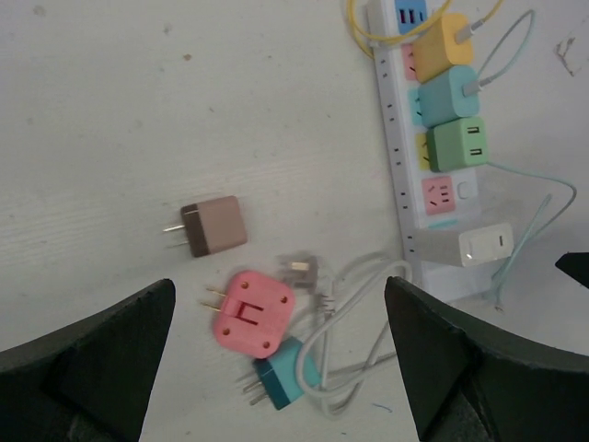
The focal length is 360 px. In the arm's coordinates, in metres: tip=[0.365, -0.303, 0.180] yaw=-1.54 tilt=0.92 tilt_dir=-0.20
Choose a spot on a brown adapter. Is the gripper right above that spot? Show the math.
Brown adapter: at (213, 225)
Spot straight below the gripper: (233, 260)
Error right in the image ≈ -0.018 m
Error up in the image ≈ 0.029 m
Image right, in the arm's axes = (cos(yaw), sin(yaw)) = (cos(-1.54), sin(-1.54)) = (0.031, -1.000)
Image up, in the arm's axes = (-sin(yaw), cos(yaw)) = (1.000, 0.031)
Move = error right × image right + error up × image up = -0.018 × (0.031, -1.000) + 0.029 × (1.000, 0.031) = (0.028, 0.019) m
New position = tip + move = (0.365, -0.303) + (0.028, 0.019) = (0.393, -0.284) m
Length of the move = √(0.028² + 0.019²) = 0.034 m
Lined up (within 0.02 m)? 0.034 ≥ 0.02, so no
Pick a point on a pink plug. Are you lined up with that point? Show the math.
Pink plug: at (250, 324)
Spot straight below the gripper: (233, 260)
Error right in the image ≈ 0.012 m
Error up in the image ≈ -0.052 m
Image right, in the arm's axes = (cos(yaw), sin(yaw)) = (cos(-1.54), sin(-1.54)) = (0.031, -1.000)
Image up, in the arm's axes = (-sin(yaw), cos(yaw)) = (1.000, 0.031)
Move = error right × image right + error up × image up = 0.012 × (0.031, -1.000) + (-0.052) × (1.000, 0.031) = (-0.052, -0.014) m
New position = tip + move = (0.365, -0.303) + (-0.052, -0.014) = (0.313, -0.317) m
Length of the move = √((-0.052)² + (-0.014)²) = 0.054 m
Lined up (within 0.02 m)? 0.054 ≥ 0.02, so no
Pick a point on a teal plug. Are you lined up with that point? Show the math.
Teal plug: at (444, 101)
Spot straight below the gripper: (233, 260)
Error right in the image ≈ 0.166 m
Error up in the image ≈ 0.132 m
Image right, in the arm's axes = (cos(yaw), sin(yaw)) = (cos(-1.54), sin(-1.54)) = (0.031, -1.000)
Image up, in the arm's axes = (-sin(yaw), cos(yaw)) = (1.000, 0.031)
Move = error right × image right + error up × image up = 0.166 × (0.031, -1.000) + 0.132 × (1.000, 0.031) = (0.137, -0.162) m
New position = tip + move = (0.365, -0.303) + (0.137, -0.162) = (0.502, -0.465) m
Length of the move = √(0.137² + (-0.162)²) = 0.212 m
Lined up (within 0.02 m)? 0.212 ≥ 0.02, so no
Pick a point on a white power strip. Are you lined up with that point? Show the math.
White power strip: at (455, 203)
Spot straight below the gripper: (233, 260)
Error right in the image ≈ 0.206 m
Error up in the image ≈ 0.052 m
Image right, in the arm's axes = (cos(yaw), sin(yaw)) = (cos(-1.54), sin(-1.54)) = (0.031, -1.000)
Image up, in the arm's axes = (-sin(yaw), cos(yaw)) = (1.000, 0.031)
Move = error right × image right + error up × image up = 0.206 × (0.031, -1.000) + 0.052 × (1.000, 0.031) = (0.058, -0.204) m
New position = tip + move = (0.365, -0.303) + (0.058, -0.204) = (0.423, -0.507) m
Length of the move = √(0.058² + (-0.204)²) = 0.212 m
Lined up (within 0.02 m)? 0.212 ≥ 0.02, so no
